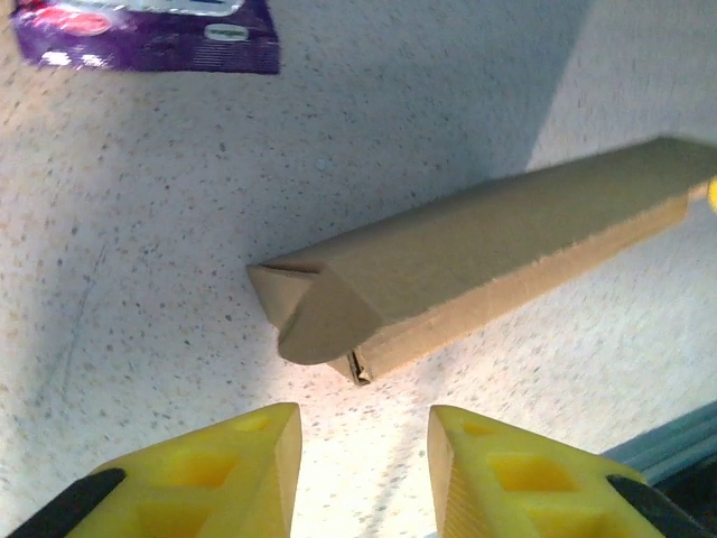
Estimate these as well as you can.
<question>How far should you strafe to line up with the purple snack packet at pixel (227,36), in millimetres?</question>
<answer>82 mm to the left.</answer>
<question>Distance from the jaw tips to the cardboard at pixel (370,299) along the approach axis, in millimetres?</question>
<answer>About 38 mm.</answer>
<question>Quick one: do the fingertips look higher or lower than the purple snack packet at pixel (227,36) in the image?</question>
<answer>Lower.</answer>
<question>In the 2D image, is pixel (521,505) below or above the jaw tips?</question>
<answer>Below.</answer>
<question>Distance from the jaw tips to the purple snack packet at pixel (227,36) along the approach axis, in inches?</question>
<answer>About 8.7 in.</answer>
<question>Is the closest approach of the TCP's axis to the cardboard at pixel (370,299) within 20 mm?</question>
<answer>Yes.</answer>
